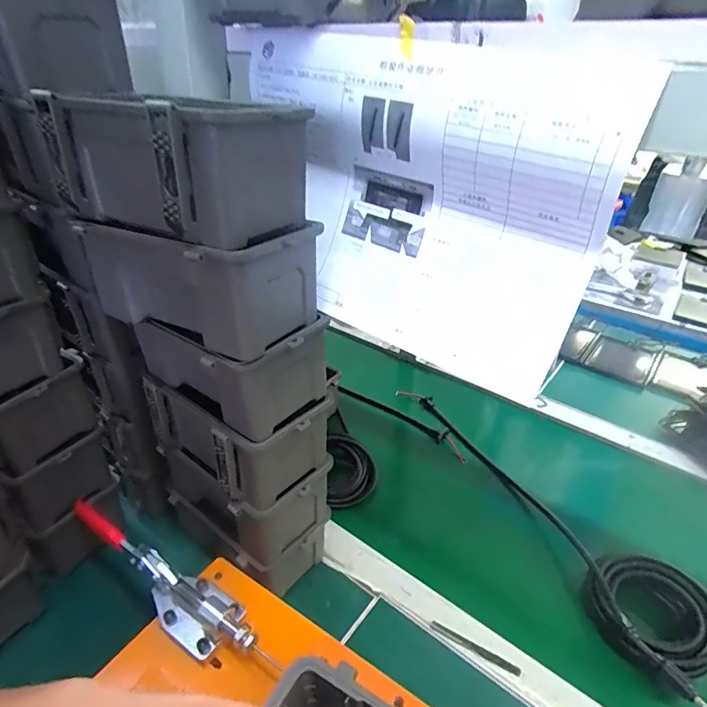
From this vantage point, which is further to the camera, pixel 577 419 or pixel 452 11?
pixel 577 419

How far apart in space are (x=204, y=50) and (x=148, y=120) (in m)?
0.192

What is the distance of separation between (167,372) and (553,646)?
63.6 cm

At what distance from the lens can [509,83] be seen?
0.280m

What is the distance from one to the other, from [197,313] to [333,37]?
22.0 cm

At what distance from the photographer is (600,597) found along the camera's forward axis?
499 millimetres

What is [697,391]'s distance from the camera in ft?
2.775

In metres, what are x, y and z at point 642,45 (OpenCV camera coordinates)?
(0.148, -0.157, 0.242)

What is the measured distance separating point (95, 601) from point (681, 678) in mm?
576

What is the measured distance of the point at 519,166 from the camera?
288mm

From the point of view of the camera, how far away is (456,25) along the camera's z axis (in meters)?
0.294

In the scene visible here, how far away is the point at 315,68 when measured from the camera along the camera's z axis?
0.353 meters

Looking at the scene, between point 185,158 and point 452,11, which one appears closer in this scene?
point 185,158

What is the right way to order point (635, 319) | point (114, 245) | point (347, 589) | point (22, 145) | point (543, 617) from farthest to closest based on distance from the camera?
point (635, 319)
point (543, 617)
point (347, 589)
point (22, 145)
point (114, 245)

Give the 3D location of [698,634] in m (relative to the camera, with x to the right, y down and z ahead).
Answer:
(0.333, 0.271, 0.458)

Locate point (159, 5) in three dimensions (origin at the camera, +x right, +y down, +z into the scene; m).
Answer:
(-0.164, -0.294, 0.402)

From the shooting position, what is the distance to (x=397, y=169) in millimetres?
349

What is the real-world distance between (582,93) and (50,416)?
480 mm

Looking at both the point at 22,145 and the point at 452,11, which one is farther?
the point at 22,145

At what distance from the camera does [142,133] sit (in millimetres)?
271

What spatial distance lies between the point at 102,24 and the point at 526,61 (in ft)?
1.063

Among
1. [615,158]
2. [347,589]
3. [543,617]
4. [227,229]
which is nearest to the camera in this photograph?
[615,158]

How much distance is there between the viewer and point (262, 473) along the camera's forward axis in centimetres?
38.8
